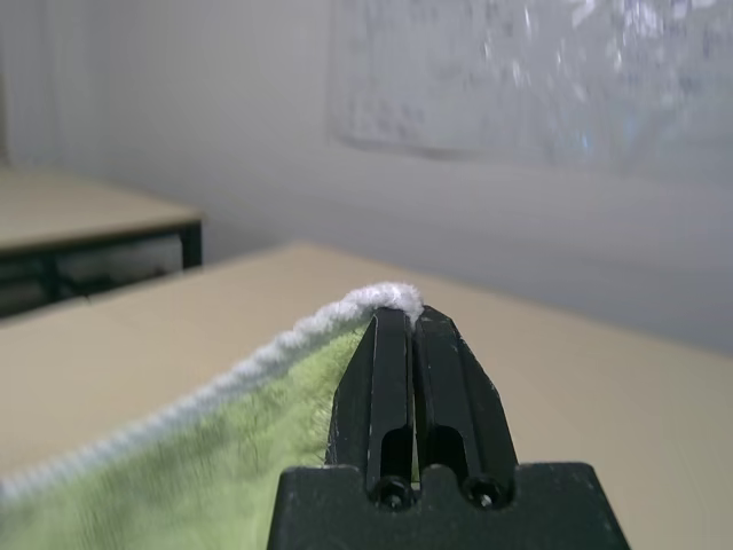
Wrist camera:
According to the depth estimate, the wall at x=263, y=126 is 56.8 inches from the camera.
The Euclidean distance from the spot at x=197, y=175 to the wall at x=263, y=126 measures 15.0 inches.
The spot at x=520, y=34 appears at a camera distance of 39.1 inches.
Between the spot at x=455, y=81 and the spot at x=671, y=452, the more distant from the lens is the spot at x=455, y=81.
